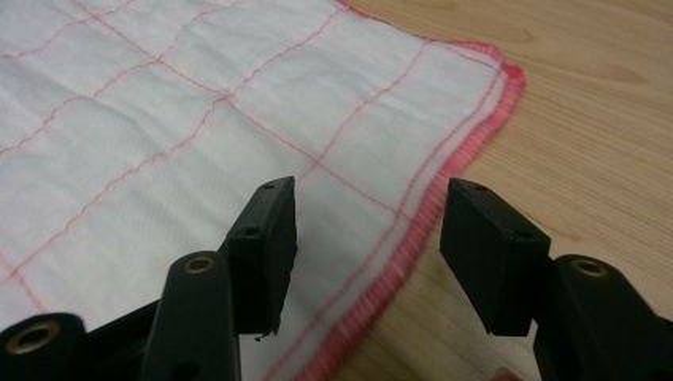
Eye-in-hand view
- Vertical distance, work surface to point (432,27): 0.0 centimeters.
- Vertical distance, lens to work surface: 10.9 centimeters.
